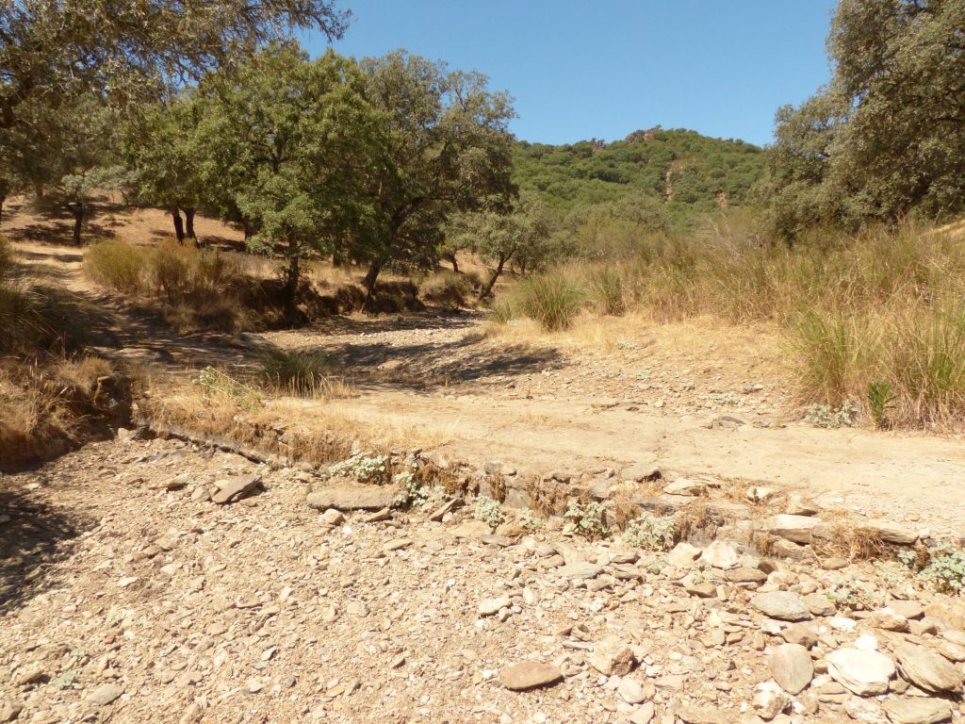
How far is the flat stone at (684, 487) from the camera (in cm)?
307.0
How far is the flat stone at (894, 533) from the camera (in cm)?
242.8
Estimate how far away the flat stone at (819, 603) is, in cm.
221.9
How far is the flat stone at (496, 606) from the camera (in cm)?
250.2
